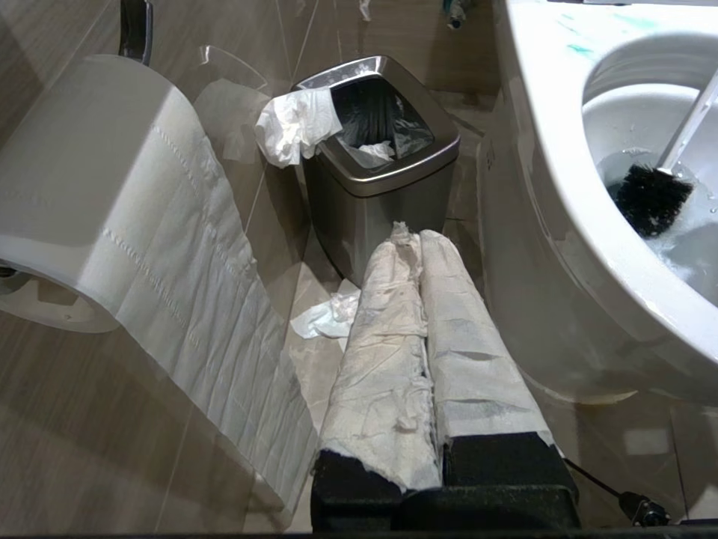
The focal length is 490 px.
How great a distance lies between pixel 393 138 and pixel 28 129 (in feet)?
2.095

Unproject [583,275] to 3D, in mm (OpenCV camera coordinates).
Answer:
(189, 5, 413)

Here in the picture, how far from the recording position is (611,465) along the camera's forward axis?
707 millimetres

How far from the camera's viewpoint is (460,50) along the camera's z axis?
113.3 centimetres

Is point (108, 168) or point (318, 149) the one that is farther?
point (318, 149)

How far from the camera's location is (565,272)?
0.454m

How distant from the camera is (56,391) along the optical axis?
30.5cm

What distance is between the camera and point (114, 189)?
191 millimetres

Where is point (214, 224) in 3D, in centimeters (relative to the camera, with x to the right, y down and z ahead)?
(-7.6, -2.4, 26.0)

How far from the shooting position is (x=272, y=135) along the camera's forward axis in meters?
0.622

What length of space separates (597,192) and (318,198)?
402mm

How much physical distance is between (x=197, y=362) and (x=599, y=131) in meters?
0.553

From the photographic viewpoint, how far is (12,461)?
27.7cm

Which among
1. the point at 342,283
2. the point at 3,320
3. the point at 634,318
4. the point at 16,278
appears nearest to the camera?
the point at 16,278

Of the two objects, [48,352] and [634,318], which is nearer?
[48,352]

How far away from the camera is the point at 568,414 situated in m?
0.749
